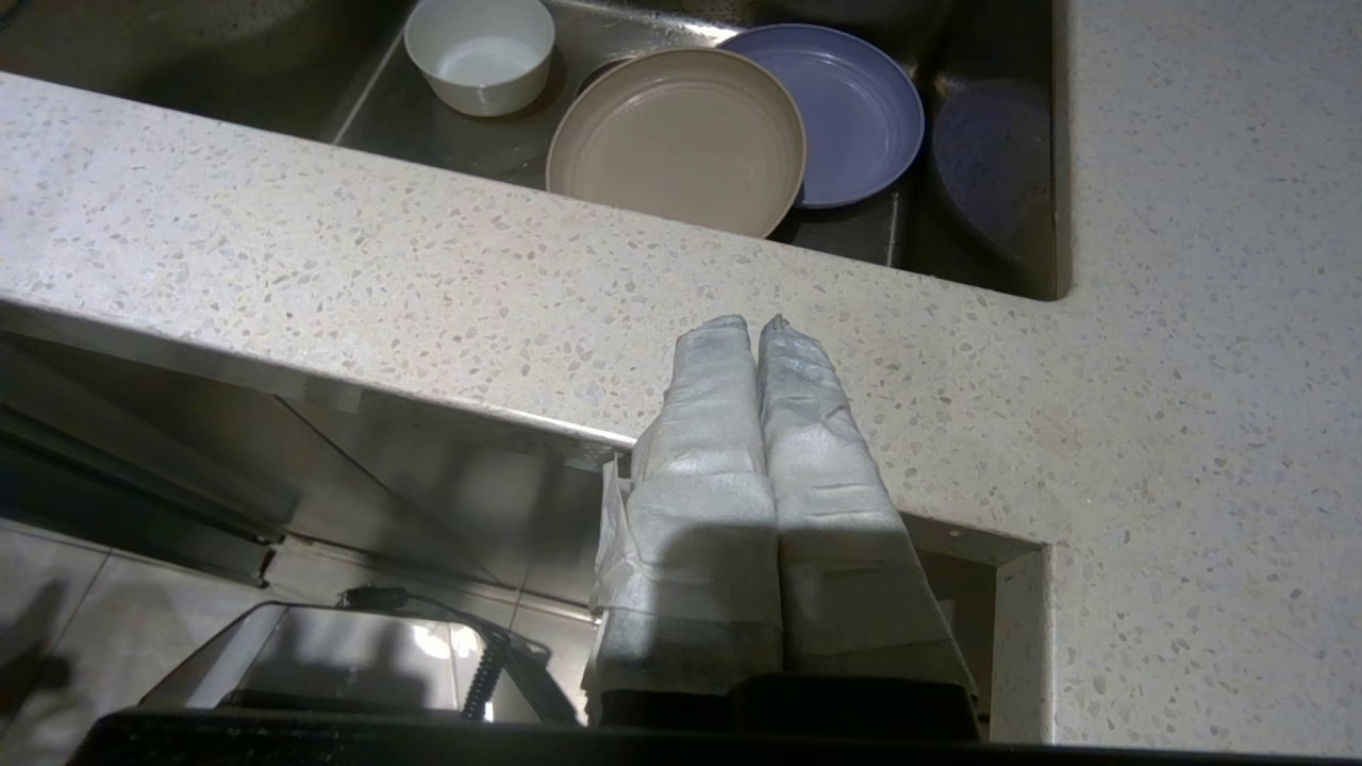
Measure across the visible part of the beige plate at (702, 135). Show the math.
True size ≈ 19.5 cm
Opposite edges: (572, 107), (805, 158)
Size in pixels = √((805 - 572)² + (158 - 107)²) = 239 px
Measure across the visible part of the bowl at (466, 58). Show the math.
True size ≈ 11.4 cm
Opposite edges: (411, 58), (548, 58)
Size in pixels = 548 - 411 = 137 px
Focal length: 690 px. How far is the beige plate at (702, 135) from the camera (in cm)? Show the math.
Distance = focal length · true size / size in pixels = 690 · 19.5 / 239 = 56.3 cm
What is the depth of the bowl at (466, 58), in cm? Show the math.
Distance = focal length · true size / size in pixels = 690 · 11.4 / 137 = 57.4 cm
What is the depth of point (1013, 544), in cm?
25.0
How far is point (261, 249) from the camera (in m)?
0.269
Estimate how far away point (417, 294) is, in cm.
26.5
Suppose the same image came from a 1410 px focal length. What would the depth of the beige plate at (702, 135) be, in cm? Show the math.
Distance = focal length · true size / size in pixels = 1410 · 19.5 / 239 = 115.0 cm
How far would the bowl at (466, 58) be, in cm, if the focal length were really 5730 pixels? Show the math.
Distance = focal length · true size / size in pixels = 5730 · 11.4 / 137 = 476.8 cm
